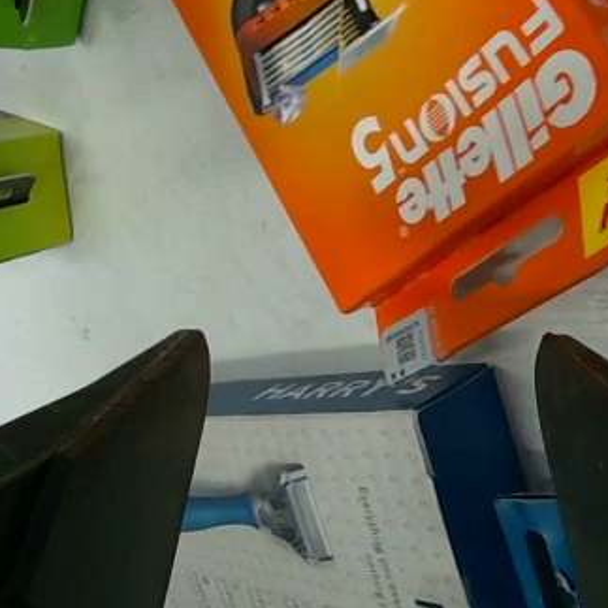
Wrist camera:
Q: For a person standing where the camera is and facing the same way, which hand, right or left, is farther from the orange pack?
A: Left.
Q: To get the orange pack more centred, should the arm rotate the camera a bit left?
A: No.
